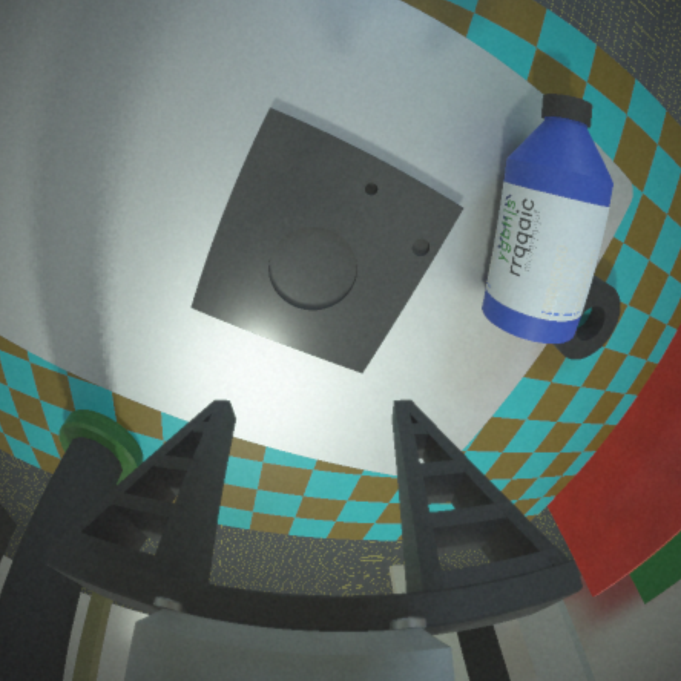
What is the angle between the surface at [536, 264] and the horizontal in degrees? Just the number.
45
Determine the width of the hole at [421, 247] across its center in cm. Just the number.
1
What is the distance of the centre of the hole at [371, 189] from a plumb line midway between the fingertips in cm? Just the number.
5
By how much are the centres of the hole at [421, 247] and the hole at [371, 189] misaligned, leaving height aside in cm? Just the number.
5
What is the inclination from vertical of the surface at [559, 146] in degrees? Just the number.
35
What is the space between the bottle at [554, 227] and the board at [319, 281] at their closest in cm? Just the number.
2
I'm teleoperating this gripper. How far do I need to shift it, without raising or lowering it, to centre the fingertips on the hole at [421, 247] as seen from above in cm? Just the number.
7
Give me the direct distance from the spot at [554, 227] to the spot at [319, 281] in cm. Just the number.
14
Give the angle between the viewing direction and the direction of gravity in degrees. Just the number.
32
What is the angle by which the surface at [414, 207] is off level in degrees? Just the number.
0
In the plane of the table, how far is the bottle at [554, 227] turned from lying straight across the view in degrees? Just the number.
88
